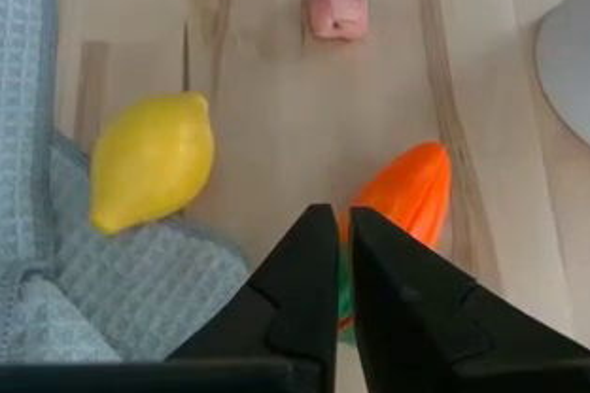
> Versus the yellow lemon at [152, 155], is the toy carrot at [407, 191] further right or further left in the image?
Right.
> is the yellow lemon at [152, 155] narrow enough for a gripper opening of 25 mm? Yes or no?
No.
